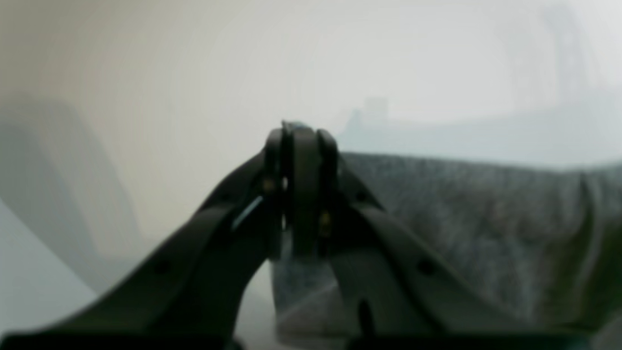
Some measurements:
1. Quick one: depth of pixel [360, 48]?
Estimated at 26.4 cm.
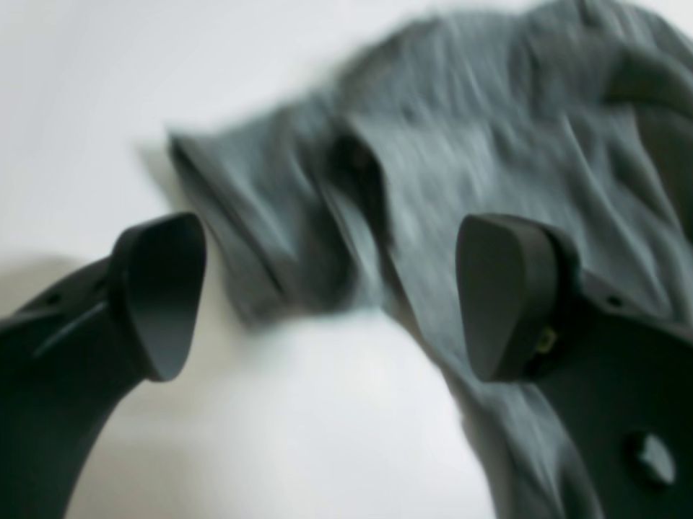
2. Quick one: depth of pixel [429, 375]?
Estimated at 15.8 cm.
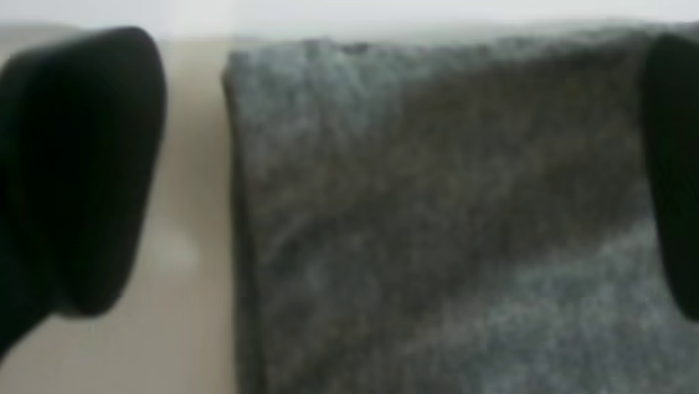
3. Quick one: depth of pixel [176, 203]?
Estimated at 12.4 cm.
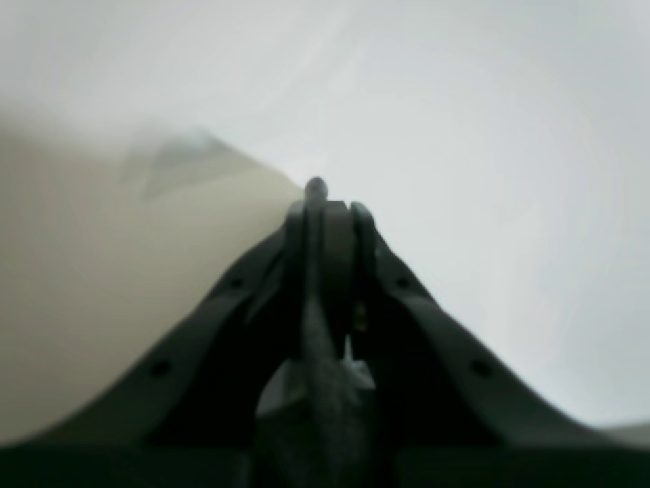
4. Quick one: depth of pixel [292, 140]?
Estimated at 12.2 cm.
